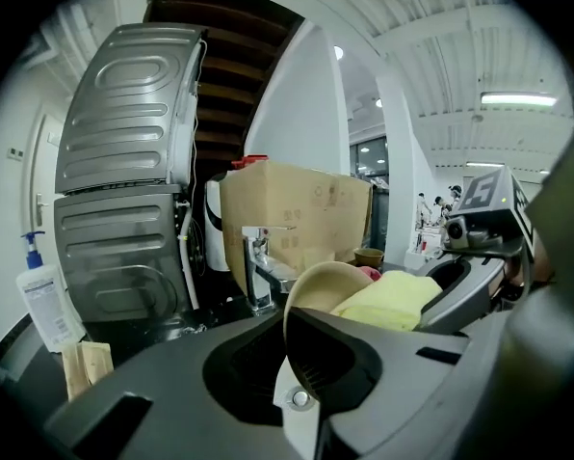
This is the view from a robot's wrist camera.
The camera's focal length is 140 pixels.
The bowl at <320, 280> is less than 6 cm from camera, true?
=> No.
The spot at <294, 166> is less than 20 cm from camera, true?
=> No.
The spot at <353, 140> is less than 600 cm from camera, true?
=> Yes.
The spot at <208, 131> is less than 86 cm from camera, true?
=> No.
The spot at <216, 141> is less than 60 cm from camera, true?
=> No.
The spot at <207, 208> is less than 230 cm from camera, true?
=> Yes.
